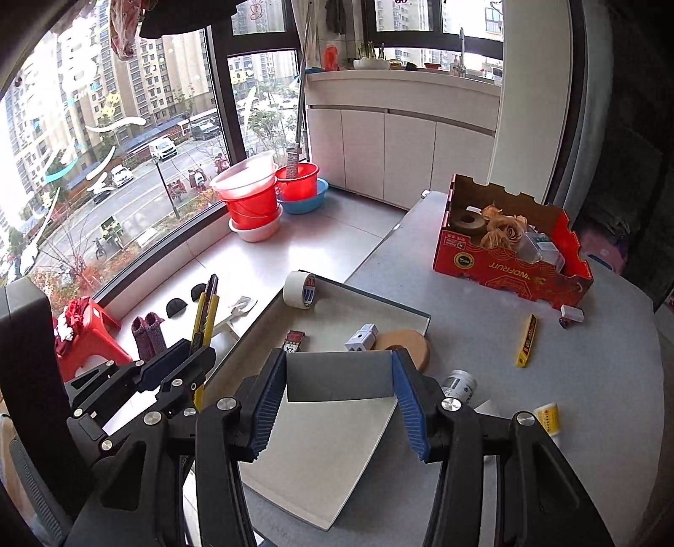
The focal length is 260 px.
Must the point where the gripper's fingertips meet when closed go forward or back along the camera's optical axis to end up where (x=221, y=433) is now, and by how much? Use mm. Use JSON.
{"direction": "back", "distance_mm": 68}

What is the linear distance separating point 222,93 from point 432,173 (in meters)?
1.222

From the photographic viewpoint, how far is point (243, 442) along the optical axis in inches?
2.48

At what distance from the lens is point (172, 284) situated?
124.0cm

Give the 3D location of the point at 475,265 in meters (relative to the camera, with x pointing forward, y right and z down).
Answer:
(0.376, 0.218, -0.036)

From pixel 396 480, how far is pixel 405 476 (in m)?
0.011

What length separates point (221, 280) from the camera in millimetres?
1226

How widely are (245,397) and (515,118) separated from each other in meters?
1.092

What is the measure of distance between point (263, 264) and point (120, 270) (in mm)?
876

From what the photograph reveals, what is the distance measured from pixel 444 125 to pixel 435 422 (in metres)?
1.255

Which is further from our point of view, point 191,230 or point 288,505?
point 191,230

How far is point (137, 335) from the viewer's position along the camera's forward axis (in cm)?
87.2

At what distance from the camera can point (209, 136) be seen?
1.173 meters

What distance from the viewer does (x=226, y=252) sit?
137.6cm

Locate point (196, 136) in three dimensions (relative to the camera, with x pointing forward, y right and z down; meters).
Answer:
(1.116, -0.807, -0.855)

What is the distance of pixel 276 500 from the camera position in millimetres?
197

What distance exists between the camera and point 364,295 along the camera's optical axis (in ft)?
1.170

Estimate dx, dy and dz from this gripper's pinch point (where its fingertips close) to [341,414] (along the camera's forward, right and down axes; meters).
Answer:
(0.145, 0.000, 0.109)

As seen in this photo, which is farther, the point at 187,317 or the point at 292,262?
the point at 292,262

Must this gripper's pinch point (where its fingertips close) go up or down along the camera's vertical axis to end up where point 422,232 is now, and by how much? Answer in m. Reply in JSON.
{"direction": "up", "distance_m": 0.149}

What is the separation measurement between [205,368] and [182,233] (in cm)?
139.9

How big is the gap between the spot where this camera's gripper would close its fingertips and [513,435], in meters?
0.089

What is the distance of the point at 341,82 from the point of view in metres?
1.088

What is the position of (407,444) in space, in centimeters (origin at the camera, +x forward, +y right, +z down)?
(24.7, 7.6, 17.6)

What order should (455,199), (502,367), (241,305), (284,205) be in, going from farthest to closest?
(284,205)
(241,305)
(455,199)
(502,367)

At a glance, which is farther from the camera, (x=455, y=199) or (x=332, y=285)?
(x=455, y=199)

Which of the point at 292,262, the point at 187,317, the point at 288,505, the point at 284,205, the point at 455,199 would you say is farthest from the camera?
the point at 284,205
